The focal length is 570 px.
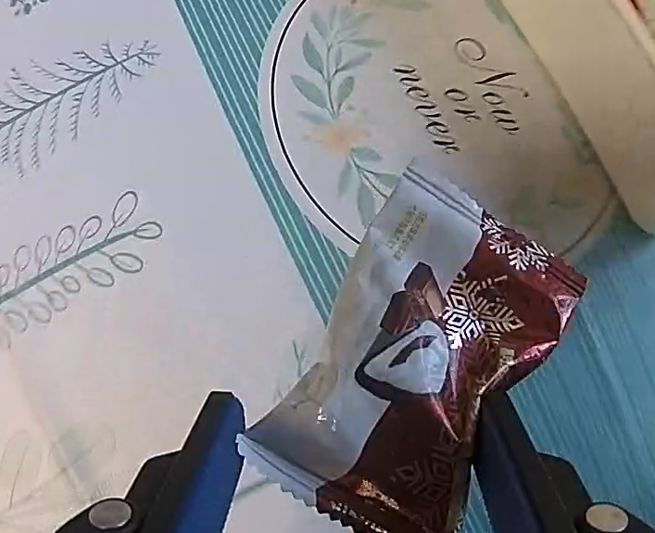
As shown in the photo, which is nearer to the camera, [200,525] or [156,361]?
[200,525]

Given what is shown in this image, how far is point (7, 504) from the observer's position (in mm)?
235

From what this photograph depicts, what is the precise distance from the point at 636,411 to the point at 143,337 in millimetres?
258

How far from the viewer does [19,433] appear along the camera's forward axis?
0.790 ft

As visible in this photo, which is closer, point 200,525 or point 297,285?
point 200,525

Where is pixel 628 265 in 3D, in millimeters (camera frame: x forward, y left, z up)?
(283, -165, 0)

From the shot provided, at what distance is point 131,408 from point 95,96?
15.5 centimetres

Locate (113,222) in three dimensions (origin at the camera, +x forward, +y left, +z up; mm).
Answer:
(259, 102, 21)

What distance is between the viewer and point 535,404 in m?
0.27

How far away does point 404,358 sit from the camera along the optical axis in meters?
0.12

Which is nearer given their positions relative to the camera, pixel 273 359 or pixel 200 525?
pixel 200 525

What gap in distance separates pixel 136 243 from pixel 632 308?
25.9 cm

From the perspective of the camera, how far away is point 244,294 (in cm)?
26.1

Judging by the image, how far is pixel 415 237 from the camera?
132 mm

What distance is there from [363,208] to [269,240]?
0.156 feet

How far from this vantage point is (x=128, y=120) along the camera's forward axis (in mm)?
267

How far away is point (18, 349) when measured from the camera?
0.25 m
